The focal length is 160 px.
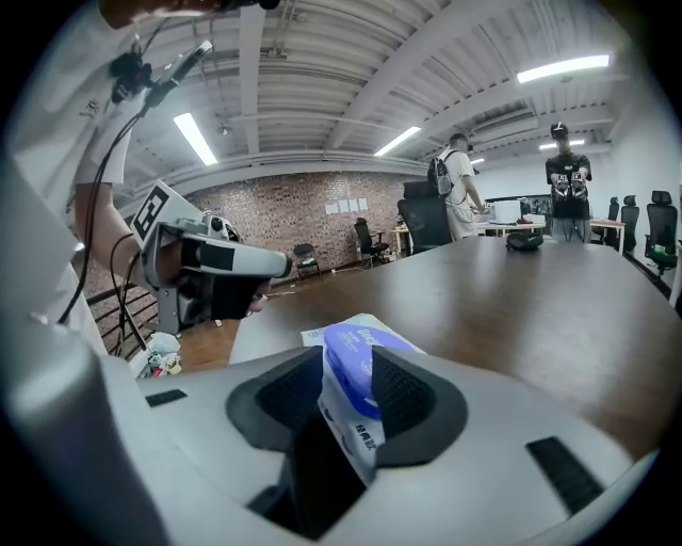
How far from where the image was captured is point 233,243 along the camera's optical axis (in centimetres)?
12.2

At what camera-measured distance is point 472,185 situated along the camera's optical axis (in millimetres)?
1138

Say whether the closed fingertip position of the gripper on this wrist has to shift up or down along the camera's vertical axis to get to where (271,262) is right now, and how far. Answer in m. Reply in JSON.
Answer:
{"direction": "up", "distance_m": 0.058}

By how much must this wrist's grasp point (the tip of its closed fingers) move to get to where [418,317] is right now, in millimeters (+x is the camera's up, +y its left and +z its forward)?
(-25, -128, 130)

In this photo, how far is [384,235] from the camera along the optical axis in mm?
4355

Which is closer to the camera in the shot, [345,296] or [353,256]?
[345,296]

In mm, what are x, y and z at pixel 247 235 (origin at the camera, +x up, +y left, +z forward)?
(679, 1940, 2985)

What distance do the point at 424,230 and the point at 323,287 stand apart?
3.735ft

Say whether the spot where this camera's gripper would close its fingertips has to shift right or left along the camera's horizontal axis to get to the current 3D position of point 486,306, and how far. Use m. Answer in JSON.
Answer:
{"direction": "right", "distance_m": 0.243}

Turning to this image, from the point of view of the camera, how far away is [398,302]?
297mm

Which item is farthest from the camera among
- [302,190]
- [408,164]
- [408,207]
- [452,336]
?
[408,164]

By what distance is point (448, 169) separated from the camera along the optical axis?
1239mm

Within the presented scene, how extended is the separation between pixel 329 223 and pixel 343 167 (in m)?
1.406

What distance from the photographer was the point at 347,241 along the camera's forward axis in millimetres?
3949

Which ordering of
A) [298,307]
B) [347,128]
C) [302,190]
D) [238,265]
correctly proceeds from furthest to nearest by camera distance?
[302,190]
[347,128]
[298,307]
[238,265]

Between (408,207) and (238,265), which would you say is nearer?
(238,265)

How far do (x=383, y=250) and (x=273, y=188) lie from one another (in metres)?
2.678

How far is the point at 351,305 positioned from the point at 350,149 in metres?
4.288

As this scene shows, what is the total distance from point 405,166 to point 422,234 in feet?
13.987

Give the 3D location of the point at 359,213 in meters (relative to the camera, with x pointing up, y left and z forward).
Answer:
(1.389, -0.438, 3.960)

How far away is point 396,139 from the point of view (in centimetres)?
226.8

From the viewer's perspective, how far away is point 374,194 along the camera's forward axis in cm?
405.9

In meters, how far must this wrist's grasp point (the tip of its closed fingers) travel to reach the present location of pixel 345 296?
0.261

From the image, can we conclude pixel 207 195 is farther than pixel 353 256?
No

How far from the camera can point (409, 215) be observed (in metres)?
1.239

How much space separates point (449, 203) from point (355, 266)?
2.853 metres

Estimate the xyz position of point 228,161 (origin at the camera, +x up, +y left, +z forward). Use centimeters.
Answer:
(186.6, 199.0, 215.3)
